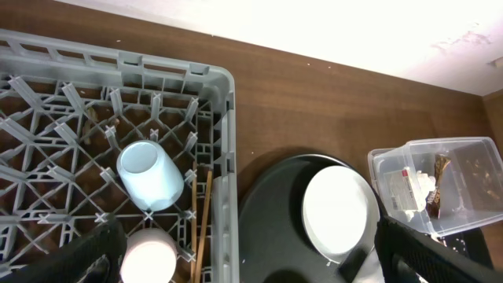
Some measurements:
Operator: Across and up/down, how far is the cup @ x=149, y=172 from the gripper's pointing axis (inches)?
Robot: Left 4.7 inches; down 3.6 inches.
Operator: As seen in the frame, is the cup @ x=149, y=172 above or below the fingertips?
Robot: Above.
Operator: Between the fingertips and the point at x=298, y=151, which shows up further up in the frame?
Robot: The point at x=298, y=151.
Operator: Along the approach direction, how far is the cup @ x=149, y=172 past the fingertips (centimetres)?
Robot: 18.3 centimetres.
